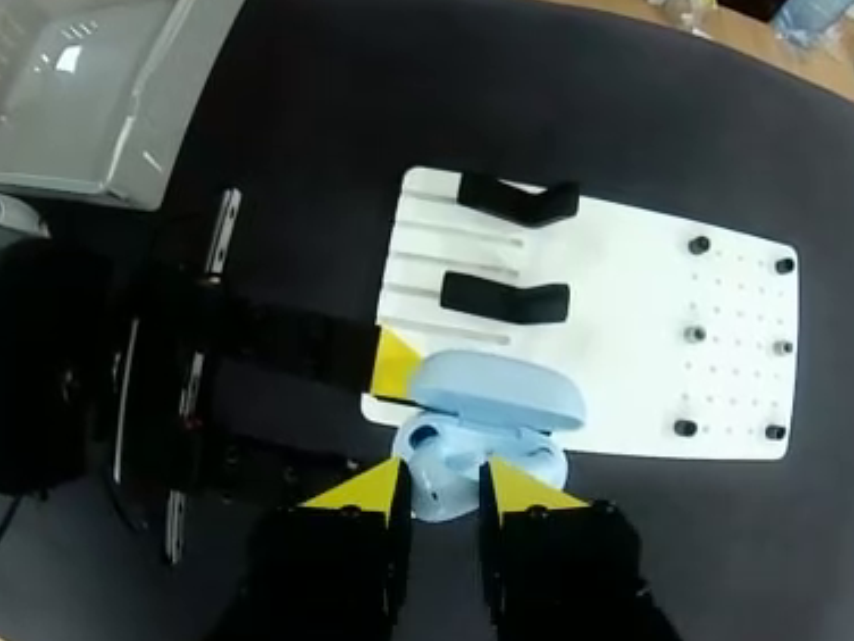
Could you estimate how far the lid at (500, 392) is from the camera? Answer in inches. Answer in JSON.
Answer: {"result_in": 4.7}
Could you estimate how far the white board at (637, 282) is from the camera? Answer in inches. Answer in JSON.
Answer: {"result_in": 11.5}
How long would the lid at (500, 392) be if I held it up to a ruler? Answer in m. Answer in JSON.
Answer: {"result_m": 0.044}
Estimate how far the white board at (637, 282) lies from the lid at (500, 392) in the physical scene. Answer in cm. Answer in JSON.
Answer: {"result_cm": 20.3}
